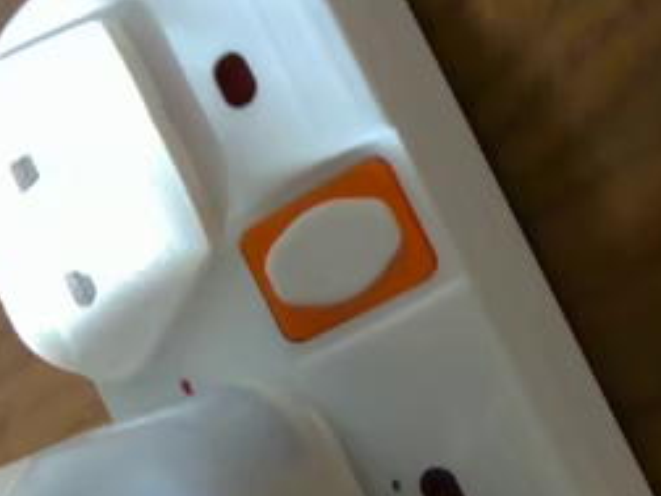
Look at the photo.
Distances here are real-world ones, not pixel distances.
The distance of pixel 142,35 from pixel 455,337 is about 0.055 m.
Pixel 455,337 has a depth from the camera of 0.100 m.
The range from the camera to pixel 528,300 is 0.105 m.
Pixel 428,426 lies at roughly 0.101 m from the camera.
The camera sees pixel 90,295 at a depth of 0.127 m.
